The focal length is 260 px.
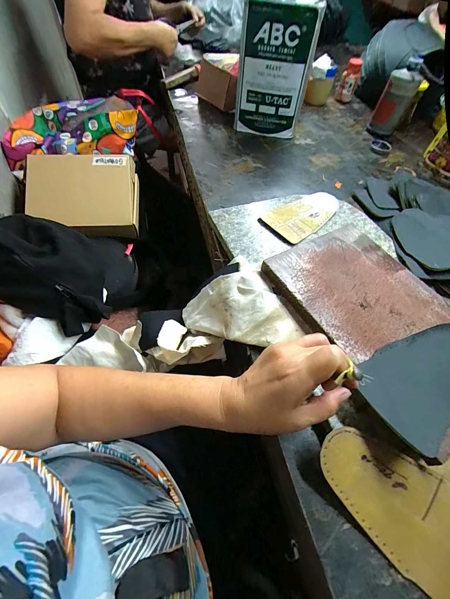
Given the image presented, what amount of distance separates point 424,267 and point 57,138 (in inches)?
39.54

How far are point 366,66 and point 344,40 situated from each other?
21.12 inches

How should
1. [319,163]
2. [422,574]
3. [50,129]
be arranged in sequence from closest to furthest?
[422,574], [319,163], [50,129]

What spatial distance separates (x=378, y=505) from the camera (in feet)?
0.790

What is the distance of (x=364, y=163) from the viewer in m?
0.626

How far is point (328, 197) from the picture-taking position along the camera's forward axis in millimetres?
491

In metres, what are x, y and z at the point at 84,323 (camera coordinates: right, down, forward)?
(-0.282, 0.049, 0.526)

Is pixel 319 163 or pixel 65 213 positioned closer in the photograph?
pixel 319 163

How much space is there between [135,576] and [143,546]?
1.31 inches

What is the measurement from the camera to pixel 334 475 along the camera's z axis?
0.245 meters

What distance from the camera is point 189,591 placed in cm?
25.2

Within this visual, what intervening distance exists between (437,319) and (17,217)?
73.3cm

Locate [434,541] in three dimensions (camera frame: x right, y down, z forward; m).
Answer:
(0.184, 0.212, 0.229)

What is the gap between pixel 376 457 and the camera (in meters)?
0.253

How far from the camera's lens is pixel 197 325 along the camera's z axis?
383 mm

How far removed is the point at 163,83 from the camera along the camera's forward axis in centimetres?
79.7

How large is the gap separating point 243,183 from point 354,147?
346 millimetres

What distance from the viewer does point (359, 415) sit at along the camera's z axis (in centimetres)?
27.6

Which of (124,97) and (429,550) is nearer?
(429,550)

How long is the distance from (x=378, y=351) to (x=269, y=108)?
61.3 cm

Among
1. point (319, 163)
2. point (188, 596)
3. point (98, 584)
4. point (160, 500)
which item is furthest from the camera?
point (319, 163)

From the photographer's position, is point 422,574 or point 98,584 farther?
point 422,574

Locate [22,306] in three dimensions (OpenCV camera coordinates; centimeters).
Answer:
(-37.1, 1.2, 47.9)
